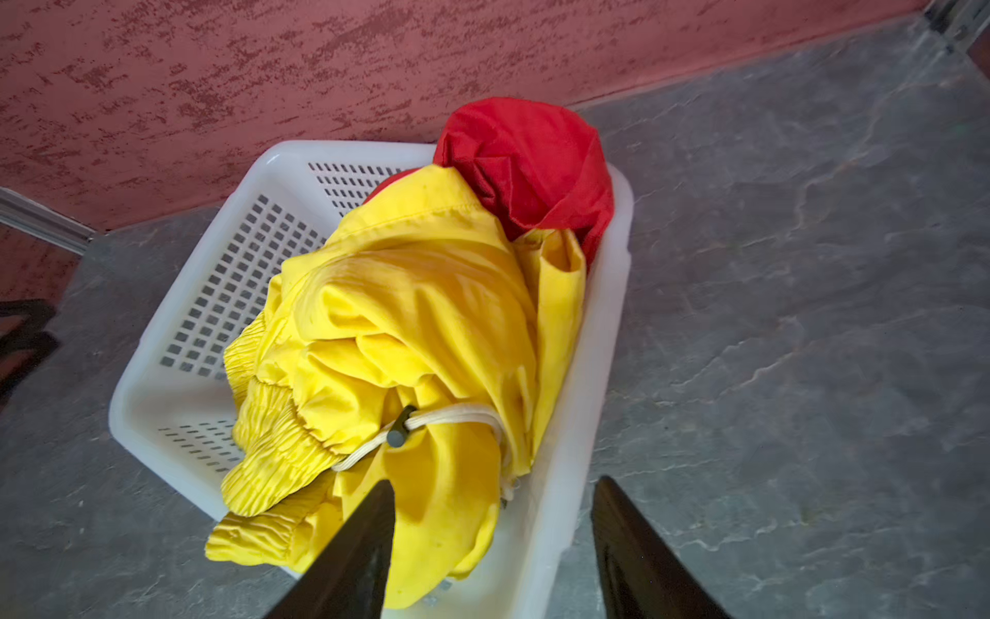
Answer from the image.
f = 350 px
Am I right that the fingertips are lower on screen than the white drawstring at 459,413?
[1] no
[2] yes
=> 2
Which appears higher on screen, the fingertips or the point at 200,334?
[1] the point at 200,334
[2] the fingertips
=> 1
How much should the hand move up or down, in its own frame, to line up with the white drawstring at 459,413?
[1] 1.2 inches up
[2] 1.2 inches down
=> 2
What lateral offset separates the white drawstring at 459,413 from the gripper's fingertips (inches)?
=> 0.5 inches to the left.
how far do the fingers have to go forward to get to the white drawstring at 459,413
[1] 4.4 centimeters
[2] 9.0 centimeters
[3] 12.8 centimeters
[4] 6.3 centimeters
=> 4
